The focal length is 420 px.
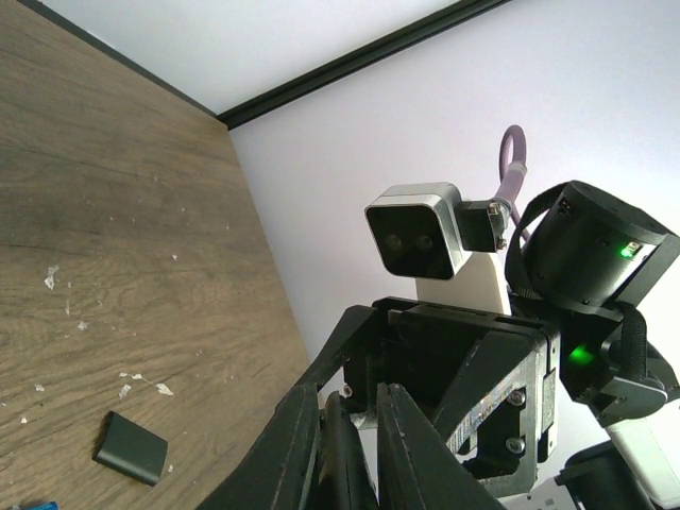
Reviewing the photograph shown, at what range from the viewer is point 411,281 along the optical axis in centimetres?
82.4

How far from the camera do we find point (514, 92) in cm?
78.8

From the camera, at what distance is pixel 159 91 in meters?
0.620

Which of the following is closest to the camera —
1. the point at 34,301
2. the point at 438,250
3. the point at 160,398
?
the point at 438,250

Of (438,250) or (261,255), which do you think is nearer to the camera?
(438,250)

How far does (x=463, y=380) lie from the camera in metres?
0.153

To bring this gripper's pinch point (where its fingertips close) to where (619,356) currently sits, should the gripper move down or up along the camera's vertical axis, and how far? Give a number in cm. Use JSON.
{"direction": "down", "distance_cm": 2.1}

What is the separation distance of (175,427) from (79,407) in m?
0.110

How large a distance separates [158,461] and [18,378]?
0.135m

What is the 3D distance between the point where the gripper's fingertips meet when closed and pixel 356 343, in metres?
0.111

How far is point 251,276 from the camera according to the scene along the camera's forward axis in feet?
2.270

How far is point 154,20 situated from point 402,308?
1.851ft

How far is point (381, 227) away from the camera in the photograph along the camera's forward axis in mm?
202

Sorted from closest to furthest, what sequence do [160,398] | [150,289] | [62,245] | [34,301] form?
[34,301]
[62,245]
[160,398]
[150,289]

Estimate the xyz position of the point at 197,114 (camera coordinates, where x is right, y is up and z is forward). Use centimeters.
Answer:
(-25.4, 25.0, 71.5)

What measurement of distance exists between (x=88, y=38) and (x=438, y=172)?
597 millimetres

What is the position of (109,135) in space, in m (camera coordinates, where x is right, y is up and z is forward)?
(-0.267, 0.140, 0.469)

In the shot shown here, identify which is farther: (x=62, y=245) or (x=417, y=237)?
(x=62, y=245)

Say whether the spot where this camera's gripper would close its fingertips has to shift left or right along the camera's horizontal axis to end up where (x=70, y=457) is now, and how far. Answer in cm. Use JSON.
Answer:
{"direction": "left", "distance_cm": 19.6}

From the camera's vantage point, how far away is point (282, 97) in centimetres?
85.2

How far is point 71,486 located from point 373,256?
0.625 metres

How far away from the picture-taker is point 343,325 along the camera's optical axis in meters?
0.216

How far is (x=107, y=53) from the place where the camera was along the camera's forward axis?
0.558 m

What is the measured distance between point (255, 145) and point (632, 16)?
0.754 m

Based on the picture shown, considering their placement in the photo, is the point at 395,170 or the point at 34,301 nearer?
the point at 34,301

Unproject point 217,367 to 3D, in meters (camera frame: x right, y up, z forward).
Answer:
(-0.155, -0.132, 0.506)

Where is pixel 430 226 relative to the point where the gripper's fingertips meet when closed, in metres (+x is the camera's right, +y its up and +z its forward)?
(0.037, 0.049, 0.089)
